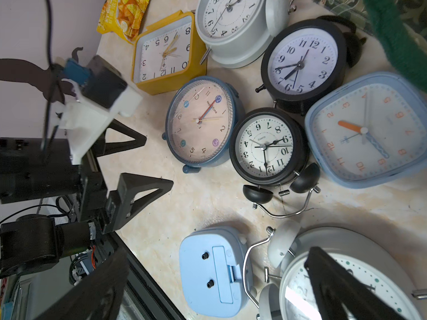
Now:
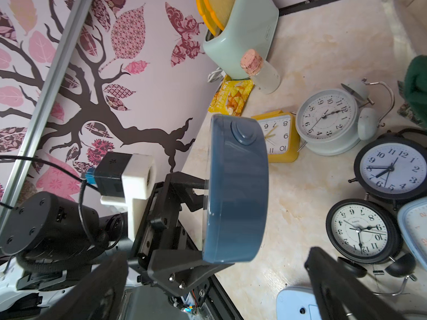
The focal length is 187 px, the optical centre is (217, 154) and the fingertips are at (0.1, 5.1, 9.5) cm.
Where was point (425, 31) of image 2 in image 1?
out of view
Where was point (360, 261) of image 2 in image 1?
[265, 183]
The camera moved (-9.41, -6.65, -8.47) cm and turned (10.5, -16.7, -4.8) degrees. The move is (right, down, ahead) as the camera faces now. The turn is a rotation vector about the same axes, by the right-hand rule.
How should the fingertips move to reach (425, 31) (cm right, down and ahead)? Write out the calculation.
In image 1: out of view, so can't triangulate
Depth by eye ≈ 14.3 cm
Right of the camera ≈ 16.0 cm
Down from the camera ≈ -8.8 cm
Offset = (right, down, depth) − fingertips = (16.0, -8.8, 14.3) − (0.1, 5.1, 9.5) = (15.9, -13.9, 4.8) cm
Between the fingers? no
